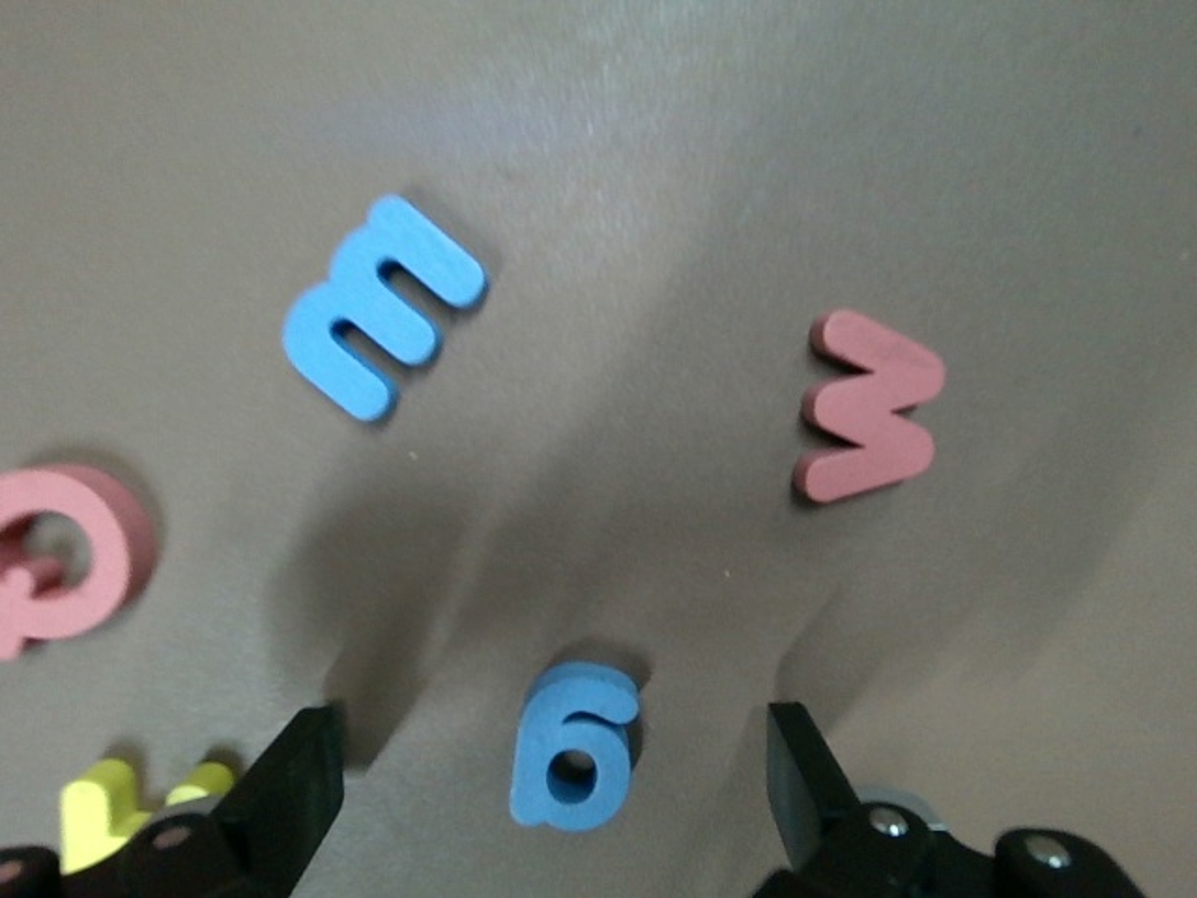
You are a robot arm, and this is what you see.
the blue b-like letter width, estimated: 2 cm
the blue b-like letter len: 3 cm
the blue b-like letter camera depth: 15 cm
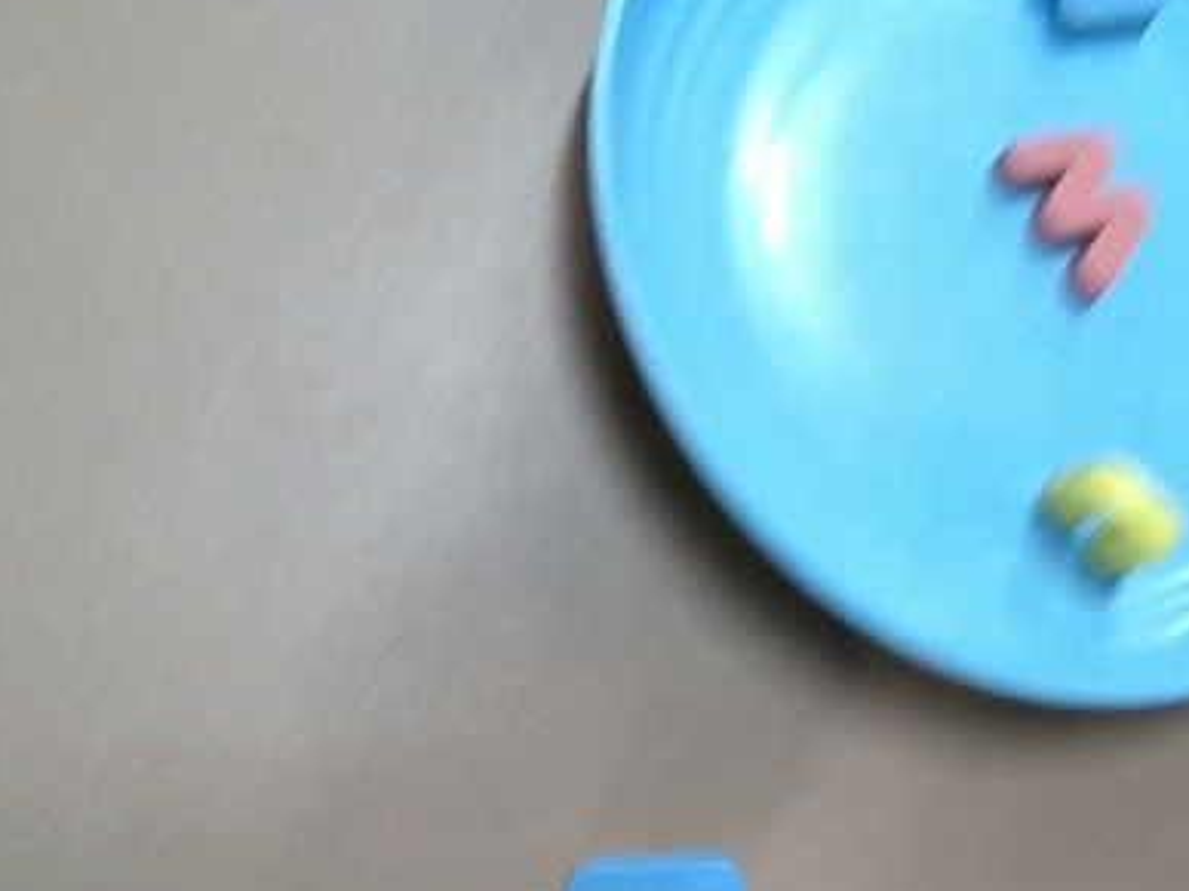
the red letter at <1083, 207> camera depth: 25 cm
